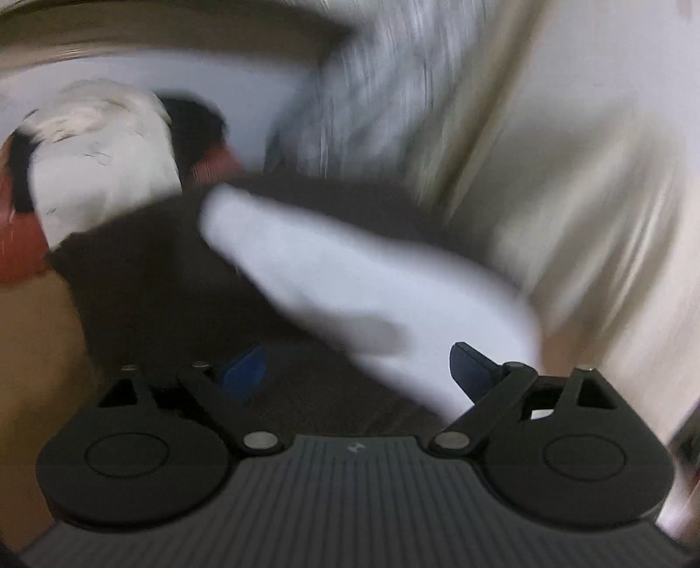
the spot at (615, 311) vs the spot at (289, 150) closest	the spot at (615, 311)
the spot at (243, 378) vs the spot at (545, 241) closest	the spot at (243, 378)
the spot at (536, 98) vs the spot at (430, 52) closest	the spot at (430, 52)
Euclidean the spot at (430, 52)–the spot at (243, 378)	99.4 cm
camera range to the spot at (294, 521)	4.2 cm
